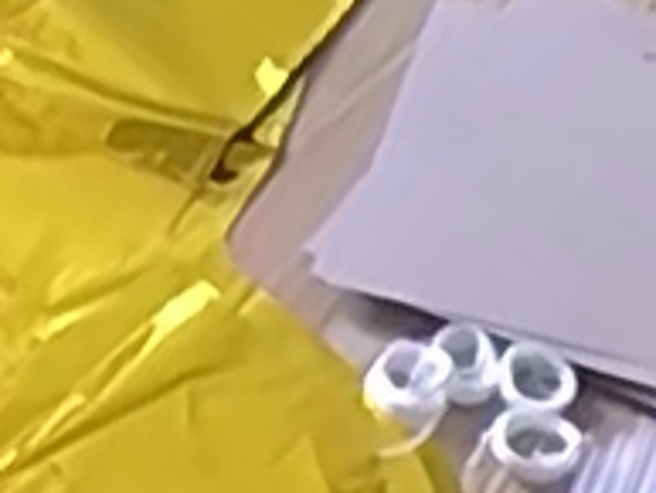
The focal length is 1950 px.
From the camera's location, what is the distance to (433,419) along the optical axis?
0.62 m

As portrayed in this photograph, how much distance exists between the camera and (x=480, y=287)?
2.152ft

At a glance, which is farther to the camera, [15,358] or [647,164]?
[647,164]

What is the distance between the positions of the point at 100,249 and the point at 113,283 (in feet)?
0.06

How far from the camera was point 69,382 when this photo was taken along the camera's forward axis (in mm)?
629

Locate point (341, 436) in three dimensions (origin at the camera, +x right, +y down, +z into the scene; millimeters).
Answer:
(4, 60, 617)

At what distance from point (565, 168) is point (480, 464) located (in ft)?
0.43

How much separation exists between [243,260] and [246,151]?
56 millimetres

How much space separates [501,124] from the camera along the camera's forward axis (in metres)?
0.72

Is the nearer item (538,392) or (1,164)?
(538,392)

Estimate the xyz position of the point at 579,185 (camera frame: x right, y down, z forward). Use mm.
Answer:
(88, -21, 687)

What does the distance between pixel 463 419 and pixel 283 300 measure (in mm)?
78

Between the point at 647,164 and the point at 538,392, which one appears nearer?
the point at 538,392

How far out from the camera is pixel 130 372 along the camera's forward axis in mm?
634

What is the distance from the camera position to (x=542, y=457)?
613 millimetres

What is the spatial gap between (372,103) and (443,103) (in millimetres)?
27

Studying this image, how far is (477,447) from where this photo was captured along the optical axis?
2.019 ft

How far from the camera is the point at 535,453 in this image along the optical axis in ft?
2.02

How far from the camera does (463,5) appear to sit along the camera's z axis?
777mm

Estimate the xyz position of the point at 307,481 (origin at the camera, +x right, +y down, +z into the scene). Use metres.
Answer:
(-0.006, 0.073, 0.605)

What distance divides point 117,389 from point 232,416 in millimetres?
39
